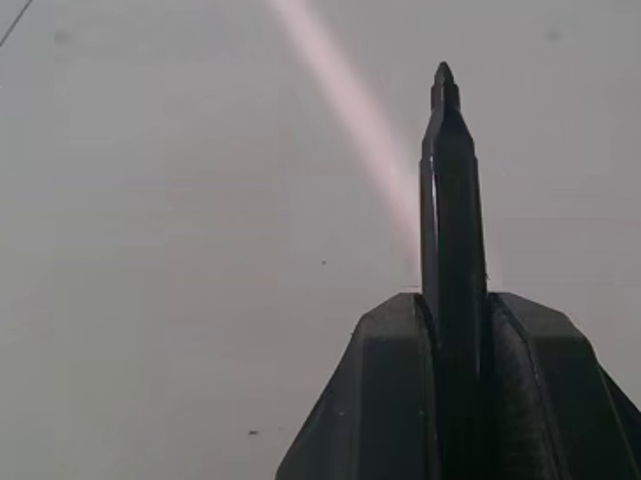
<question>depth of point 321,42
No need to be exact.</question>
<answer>25 centimeters</answer>
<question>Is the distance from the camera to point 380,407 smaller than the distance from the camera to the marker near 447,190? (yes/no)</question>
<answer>yes</answer>
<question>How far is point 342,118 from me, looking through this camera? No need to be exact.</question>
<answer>23 centimeters</answer>
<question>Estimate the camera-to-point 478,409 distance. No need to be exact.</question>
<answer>8 centimeters</answer>
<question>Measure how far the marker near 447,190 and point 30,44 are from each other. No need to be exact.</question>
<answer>23 centimeters</answer>
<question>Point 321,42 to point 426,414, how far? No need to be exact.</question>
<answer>20 centimeters</answer>
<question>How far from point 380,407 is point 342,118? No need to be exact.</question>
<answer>17 centimeters</answer>
